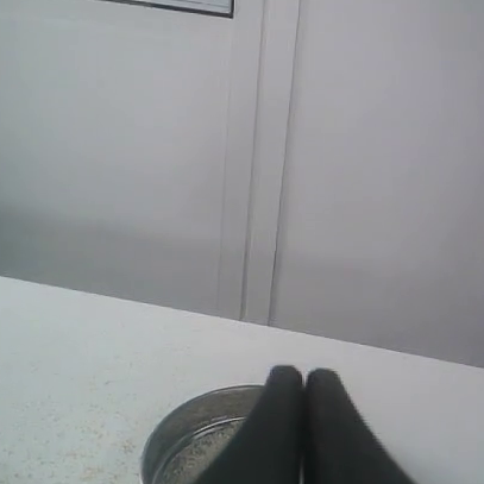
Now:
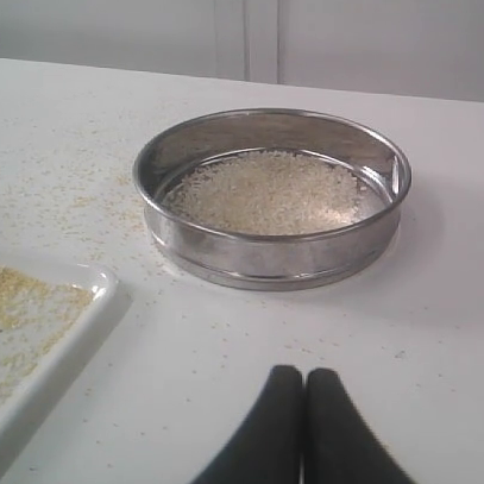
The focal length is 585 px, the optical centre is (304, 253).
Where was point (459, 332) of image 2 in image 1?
out of view
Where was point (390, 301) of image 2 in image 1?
out of view
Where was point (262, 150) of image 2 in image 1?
hidden
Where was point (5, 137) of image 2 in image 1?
[28, 386]
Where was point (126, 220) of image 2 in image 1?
out of view
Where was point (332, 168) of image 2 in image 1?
hidden
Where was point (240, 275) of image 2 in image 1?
out of view
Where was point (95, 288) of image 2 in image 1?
out of view
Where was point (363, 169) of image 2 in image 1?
hidden
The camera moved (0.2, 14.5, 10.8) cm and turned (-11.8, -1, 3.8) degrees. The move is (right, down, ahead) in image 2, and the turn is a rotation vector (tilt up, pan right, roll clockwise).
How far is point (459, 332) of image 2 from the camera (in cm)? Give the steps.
Same point in image 1: out of view, so can't triangulate
Depth by eye ≈ 36.7 cm
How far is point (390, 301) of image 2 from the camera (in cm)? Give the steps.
Same point in image 1: out of view, so can't triangulate
Depth by eye ≈ 39.0 cm
